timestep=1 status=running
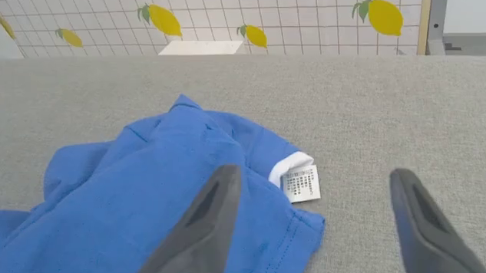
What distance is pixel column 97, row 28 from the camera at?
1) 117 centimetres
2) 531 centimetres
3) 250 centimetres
1) 117 centimetres

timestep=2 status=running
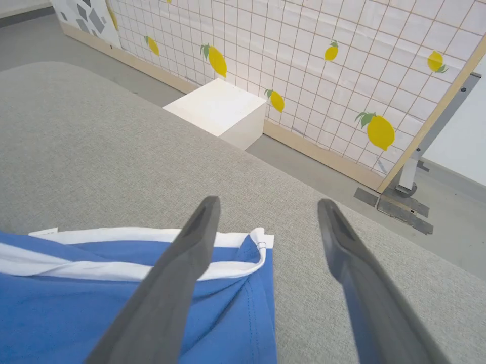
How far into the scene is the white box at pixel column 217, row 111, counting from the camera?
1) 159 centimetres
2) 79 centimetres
2) 79 centimetres

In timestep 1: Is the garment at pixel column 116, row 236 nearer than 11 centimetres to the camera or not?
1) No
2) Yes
1) No

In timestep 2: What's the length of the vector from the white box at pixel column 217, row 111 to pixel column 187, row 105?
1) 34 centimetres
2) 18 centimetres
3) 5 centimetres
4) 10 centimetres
4) 10 centimetres

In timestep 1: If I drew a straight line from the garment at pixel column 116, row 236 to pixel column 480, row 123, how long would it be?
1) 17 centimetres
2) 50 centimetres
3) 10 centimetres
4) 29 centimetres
4) 29 centimetres

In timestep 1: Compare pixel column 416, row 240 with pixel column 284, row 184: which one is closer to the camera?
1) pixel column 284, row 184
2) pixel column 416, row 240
2) pixel column 416, row 240

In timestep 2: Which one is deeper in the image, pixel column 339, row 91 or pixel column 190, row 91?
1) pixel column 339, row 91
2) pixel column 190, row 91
2) pixel column 190, row 91

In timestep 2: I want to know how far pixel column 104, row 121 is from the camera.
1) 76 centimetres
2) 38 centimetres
2) 38 centimetres

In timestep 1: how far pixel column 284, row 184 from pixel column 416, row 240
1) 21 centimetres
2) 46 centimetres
1) 21 centimetres

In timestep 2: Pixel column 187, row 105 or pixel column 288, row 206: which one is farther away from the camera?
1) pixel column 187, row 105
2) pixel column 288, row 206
1) pixel column 187, row 105

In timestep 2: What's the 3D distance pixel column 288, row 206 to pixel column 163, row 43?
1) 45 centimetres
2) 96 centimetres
2) 96 centimetres

